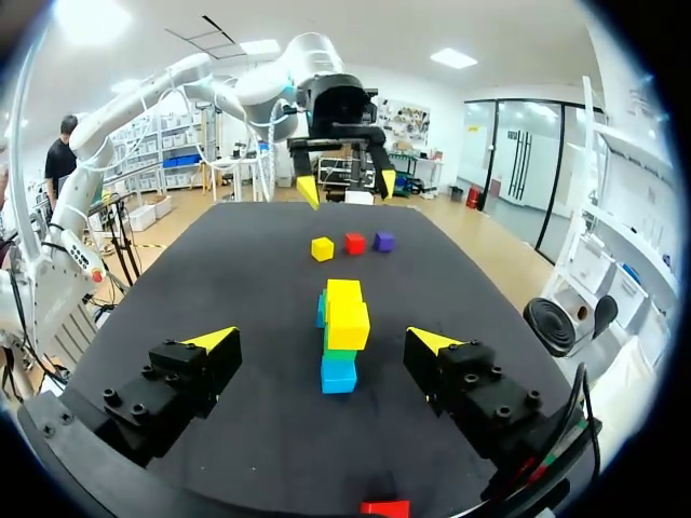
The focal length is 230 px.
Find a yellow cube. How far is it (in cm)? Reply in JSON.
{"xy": [349, 317], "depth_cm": 17.2}
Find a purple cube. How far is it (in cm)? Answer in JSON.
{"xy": [384, 240], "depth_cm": 45.2}
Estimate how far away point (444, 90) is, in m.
3.51
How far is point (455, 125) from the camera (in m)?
3.91
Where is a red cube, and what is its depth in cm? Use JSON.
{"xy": [356, 243], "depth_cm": 43.4}
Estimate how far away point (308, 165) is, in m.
0.26
